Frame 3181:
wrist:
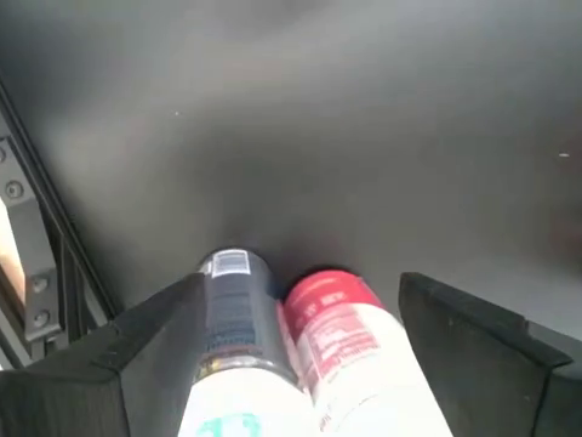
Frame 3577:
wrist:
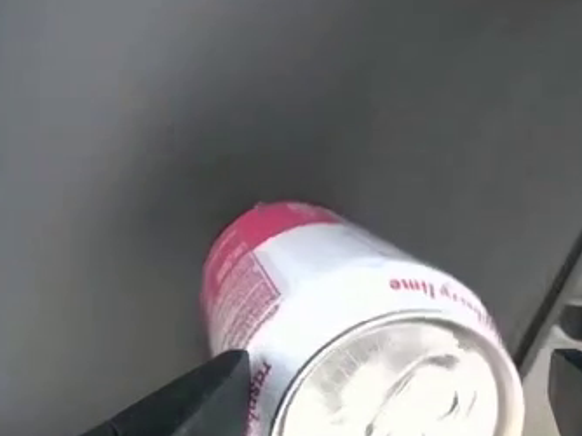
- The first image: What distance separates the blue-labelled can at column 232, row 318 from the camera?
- Roughly 17.2 cm
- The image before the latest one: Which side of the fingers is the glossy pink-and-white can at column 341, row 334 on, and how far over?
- Right: 2.6 cm
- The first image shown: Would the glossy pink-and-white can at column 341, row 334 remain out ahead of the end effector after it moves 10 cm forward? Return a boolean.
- False
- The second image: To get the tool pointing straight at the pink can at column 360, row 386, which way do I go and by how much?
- Left: 0.7 cm, then down: 0.3 cm
